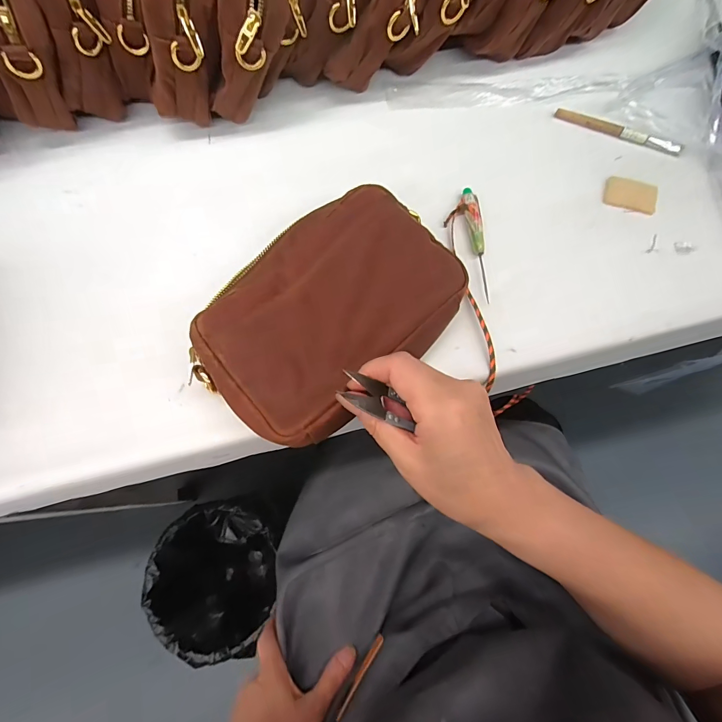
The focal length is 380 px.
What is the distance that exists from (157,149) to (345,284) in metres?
0.265

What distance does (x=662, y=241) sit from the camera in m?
0.352

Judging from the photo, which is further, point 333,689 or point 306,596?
point 306,596

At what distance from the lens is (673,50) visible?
420 millimetres

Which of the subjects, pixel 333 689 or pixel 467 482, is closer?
pixel 467 482

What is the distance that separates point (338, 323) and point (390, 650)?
0.282 metres

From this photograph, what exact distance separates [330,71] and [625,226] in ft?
1.058

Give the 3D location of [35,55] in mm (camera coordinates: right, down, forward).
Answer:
(-257, -241, 302)

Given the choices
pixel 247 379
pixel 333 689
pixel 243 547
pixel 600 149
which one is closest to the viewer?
pixel 247 379

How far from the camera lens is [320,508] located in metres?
0.459

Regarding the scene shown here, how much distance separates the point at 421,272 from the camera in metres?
0.267

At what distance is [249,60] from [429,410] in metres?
0.322

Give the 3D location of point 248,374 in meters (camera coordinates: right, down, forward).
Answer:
(-0.078, 0.009, 0.264)

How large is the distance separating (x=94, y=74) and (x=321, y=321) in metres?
0.309

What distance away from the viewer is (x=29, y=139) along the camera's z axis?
384 millimetres

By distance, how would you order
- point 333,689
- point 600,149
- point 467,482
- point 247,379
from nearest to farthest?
point 467,482 → point 247,379 → point 333,689 → point 600,149

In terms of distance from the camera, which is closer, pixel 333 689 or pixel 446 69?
pixel 333 689

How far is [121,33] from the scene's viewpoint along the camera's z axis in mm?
319

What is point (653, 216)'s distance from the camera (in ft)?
1.179

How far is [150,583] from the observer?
720 mm

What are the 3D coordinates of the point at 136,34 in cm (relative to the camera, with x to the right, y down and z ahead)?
(-18.8, -27.4, 32.1)

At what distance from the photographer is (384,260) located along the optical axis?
275 mm

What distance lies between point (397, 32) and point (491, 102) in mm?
124
